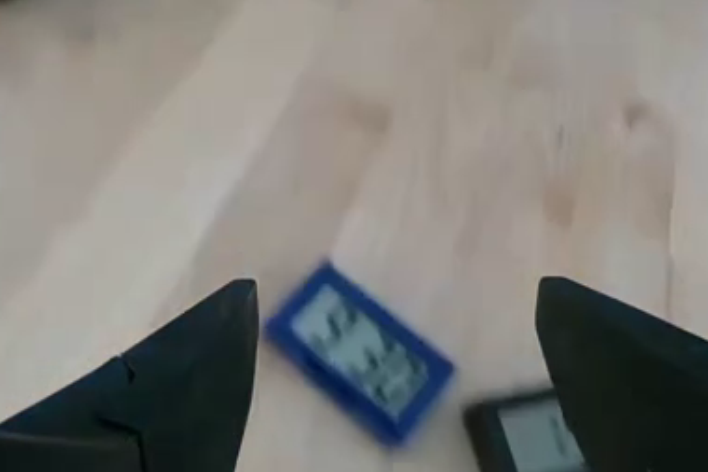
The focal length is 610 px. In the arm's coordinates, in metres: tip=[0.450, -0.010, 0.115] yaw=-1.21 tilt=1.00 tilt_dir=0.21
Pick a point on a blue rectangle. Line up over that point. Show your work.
Blue rectangle: at (360, 351)
Where the gripper would land: (295, 450)
Offset right in the picture ~ 0.020 m
Offset up in the picture ~ 0.032 m
Picture right, in the arm's axes = (cos(yaw), sin(yaw)) = (cos(-1.21), sin(-1.21)) = (0.353, -0.936)
Picture up, in the arm's axes = (-sin(yaw), cos(yaw)) = (0.936, 0.353)
Move = offset right * picture right + offset up * picture up = 0.020 * (0.353, -0.936) + 0.032 * (0.936, 0.353) = (0.037, -0.007) m
Target = tip + move = (0.450, -0.010) + (0.037, -0.007) = (0.487, -0.017) m
Length of the move = sqrt(0.037**2 + (-0.007)**2) = 0.038 m
Lined up before the move (within 0.02 m)? 0.038 >= 0.02, so no
